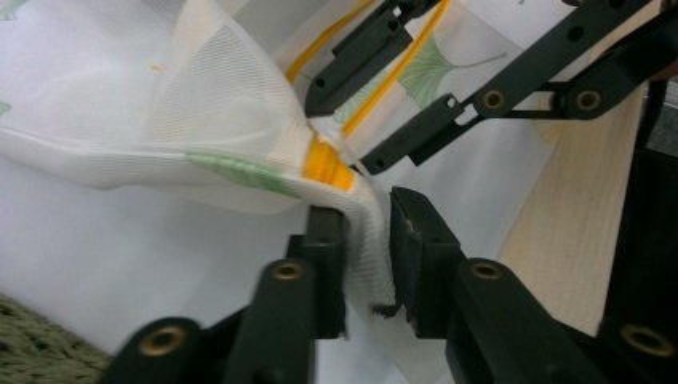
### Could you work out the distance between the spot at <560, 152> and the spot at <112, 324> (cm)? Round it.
24

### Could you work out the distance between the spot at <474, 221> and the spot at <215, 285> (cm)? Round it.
12

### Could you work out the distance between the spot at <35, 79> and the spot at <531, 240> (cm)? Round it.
26

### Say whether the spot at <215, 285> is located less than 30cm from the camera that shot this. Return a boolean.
True

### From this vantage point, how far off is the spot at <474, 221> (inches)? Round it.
7

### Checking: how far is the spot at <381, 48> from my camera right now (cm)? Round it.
11

